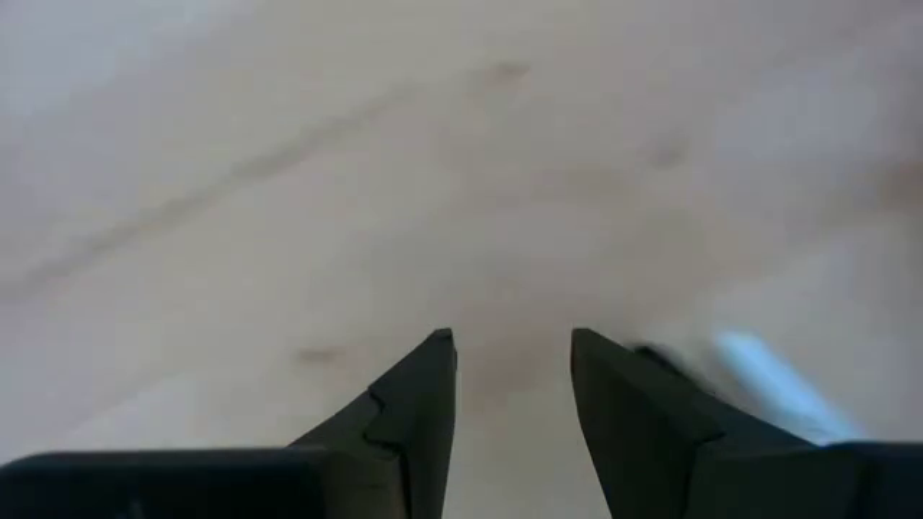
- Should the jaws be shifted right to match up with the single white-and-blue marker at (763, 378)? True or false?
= true
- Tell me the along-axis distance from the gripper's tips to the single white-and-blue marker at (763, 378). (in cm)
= 0.9
